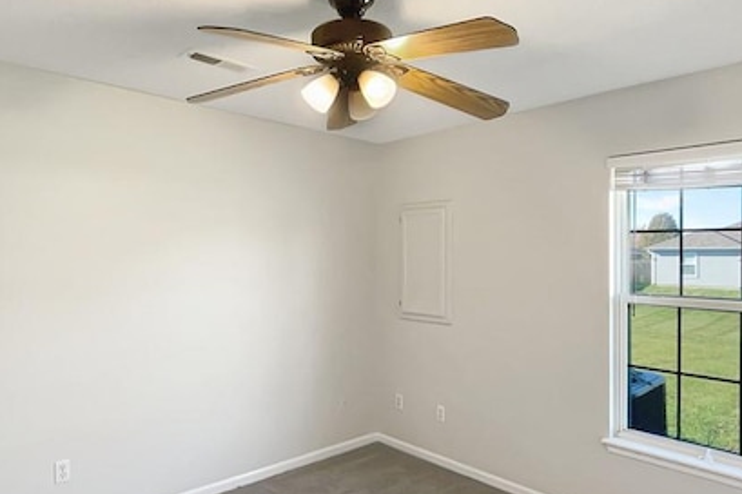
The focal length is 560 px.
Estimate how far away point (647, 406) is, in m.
3.104
